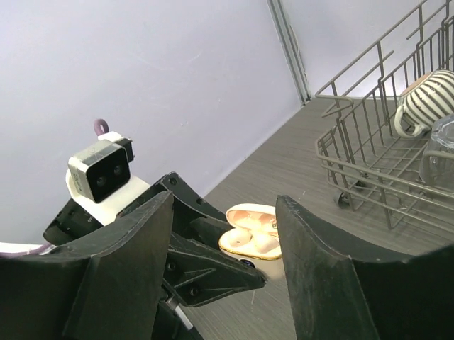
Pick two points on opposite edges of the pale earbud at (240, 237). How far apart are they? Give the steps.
Physical span ≈ 1.8 cm
Opposite edges: (228, 237), (251, 237)
Span in pixels = 251 - 228 = 23 px
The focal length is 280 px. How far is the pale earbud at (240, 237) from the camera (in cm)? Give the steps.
Depth = focal length · physical span / span in pixels = 280 · 1.8 / 23 = 21.9 cm
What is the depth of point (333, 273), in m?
0.07
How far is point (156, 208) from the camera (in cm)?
12.2
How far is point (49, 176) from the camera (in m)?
0.59
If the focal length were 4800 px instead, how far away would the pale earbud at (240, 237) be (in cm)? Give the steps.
Depth = focal length · physical span / span in pixels = 4800 · 1.8 / 23 = 375.7 cm
